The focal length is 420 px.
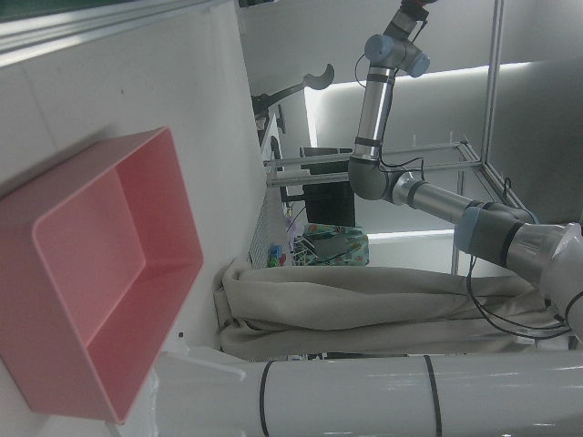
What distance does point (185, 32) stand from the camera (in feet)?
3.248

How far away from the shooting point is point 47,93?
0.507 metres

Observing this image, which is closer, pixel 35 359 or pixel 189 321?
pixel 35 359

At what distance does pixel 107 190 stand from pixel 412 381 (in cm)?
53.2

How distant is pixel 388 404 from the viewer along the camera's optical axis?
2.028 ft

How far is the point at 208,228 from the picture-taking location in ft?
3.416

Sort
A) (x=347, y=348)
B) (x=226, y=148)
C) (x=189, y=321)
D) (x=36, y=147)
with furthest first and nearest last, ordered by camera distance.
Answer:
(x=226, y=148) > (x=347, y=348) > (x=189, y=321) > (x=36, y=147)

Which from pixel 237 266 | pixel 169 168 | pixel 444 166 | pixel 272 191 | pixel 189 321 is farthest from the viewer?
pixel 272 191

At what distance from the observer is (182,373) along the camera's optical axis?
0.678 meters

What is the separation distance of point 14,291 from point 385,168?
1101mm

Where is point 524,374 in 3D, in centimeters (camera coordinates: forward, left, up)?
(61.0, -33.5, -23.0)

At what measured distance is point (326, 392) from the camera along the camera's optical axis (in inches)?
25.19

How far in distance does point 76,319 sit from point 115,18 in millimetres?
375

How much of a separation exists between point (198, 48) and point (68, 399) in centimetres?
90.3

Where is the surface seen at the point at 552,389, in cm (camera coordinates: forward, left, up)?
(59.2, -36.6, -24.5)

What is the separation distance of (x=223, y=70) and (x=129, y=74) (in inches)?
24.77

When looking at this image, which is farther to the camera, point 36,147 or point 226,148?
point 226,148

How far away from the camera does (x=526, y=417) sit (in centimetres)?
58.6

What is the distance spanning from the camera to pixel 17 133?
45.5cm

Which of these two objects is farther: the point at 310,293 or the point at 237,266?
the point at 237,266

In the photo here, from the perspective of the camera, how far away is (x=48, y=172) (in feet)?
1.595

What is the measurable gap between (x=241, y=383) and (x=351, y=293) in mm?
451

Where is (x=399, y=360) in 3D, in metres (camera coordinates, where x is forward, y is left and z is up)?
(0.667, -0.168, -0.229)
